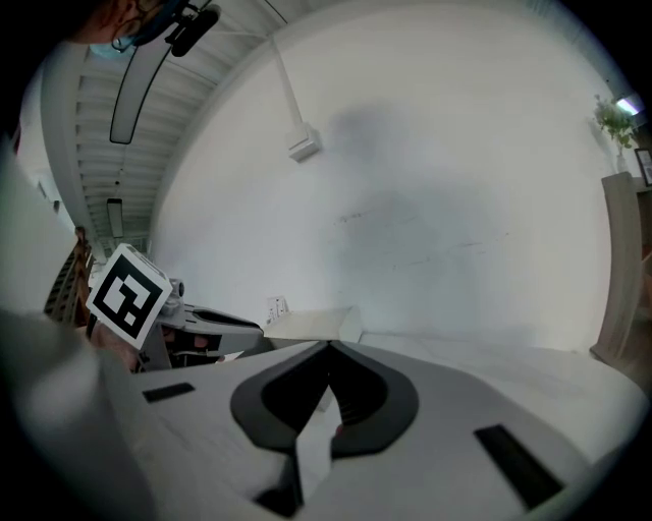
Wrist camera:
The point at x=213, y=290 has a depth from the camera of 29.5 inches.
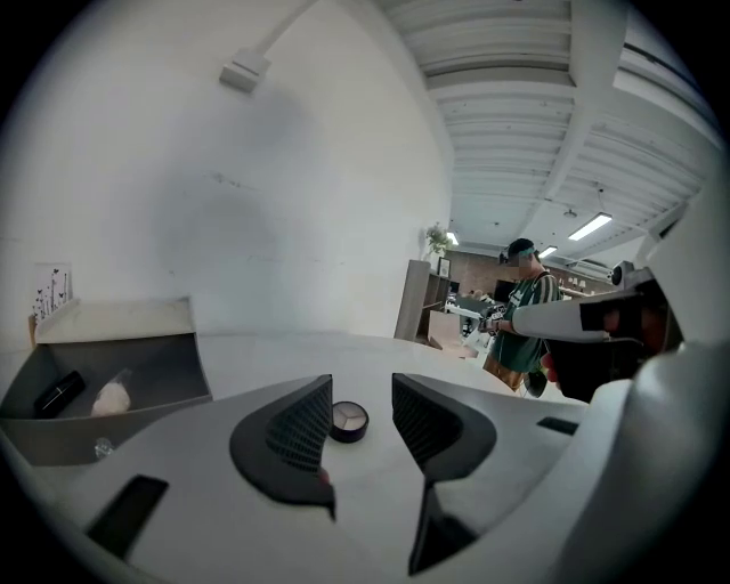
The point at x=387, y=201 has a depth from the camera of 27.2 inches.
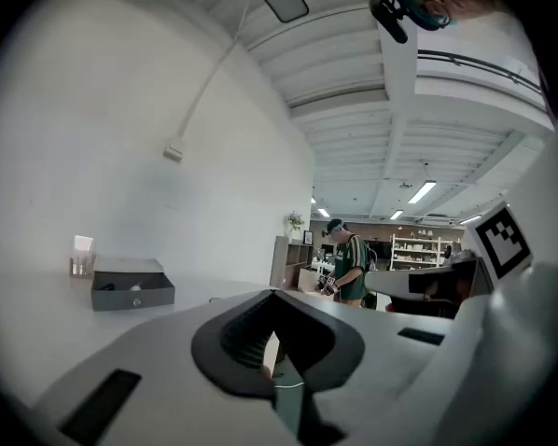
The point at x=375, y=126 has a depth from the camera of 57.7 inches.
